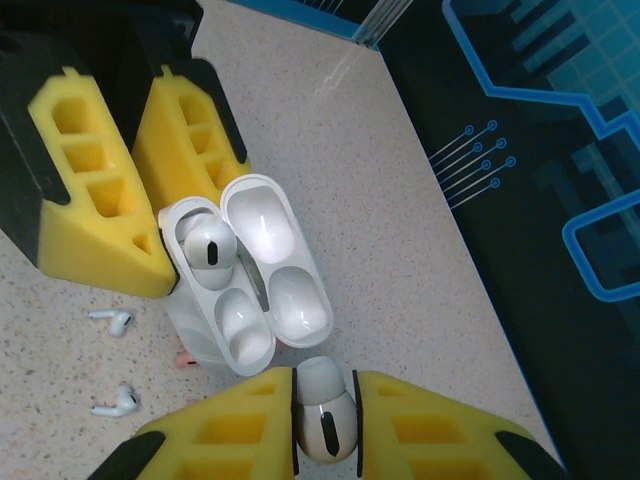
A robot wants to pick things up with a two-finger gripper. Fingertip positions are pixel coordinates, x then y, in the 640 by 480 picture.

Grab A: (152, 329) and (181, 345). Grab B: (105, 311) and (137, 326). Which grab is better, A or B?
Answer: B

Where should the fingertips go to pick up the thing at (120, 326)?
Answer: [[98, 316], [139, 328]]

